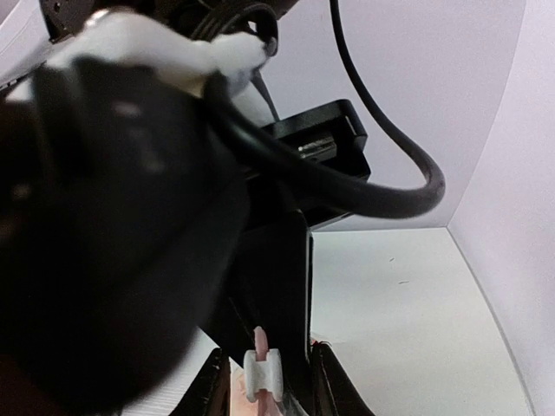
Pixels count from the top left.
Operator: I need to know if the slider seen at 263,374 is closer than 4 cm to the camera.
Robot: No.
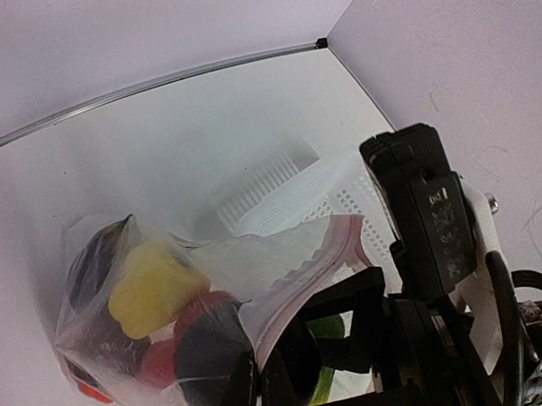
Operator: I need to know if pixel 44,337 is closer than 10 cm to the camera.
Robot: No.
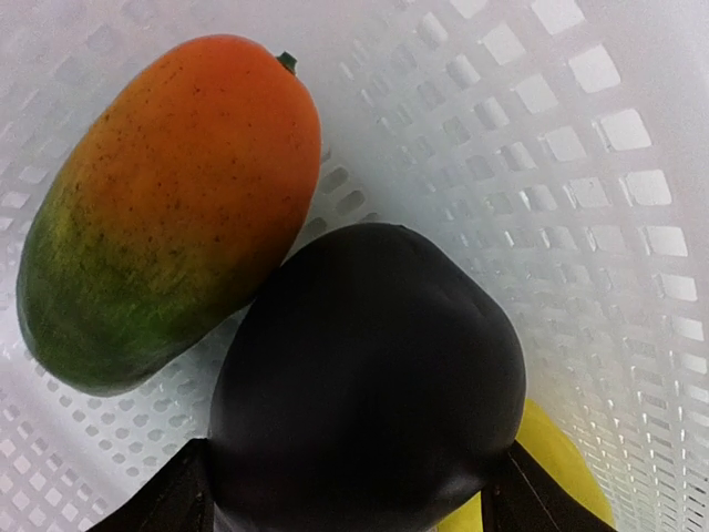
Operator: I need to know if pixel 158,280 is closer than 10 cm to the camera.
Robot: Yes.
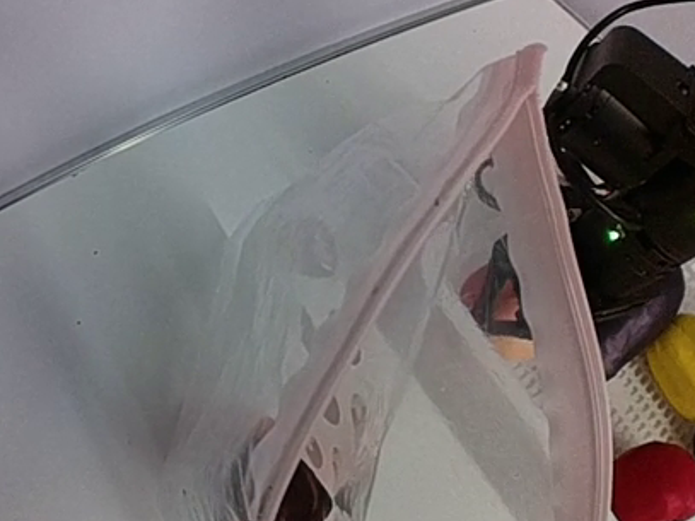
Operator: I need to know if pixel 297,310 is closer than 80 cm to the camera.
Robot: Yes.
